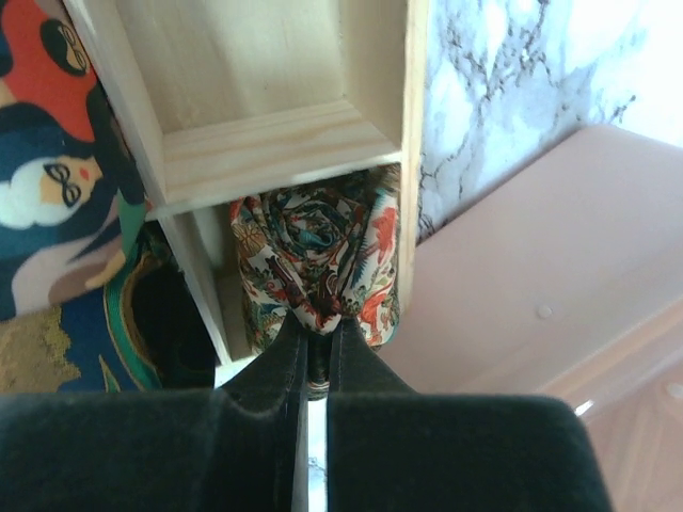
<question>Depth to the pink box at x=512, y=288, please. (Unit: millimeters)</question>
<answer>Approximately 176mm.</answer>
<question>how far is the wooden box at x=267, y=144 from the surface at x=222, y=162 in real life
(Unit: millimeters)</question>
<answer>Approximately 17mm.</answer>
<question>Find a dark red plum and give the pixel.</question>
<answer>Dark red plum not found.</answer>
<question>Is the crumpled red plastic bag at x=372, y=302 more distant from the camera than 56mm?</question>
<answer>Not in this picture.</answer>
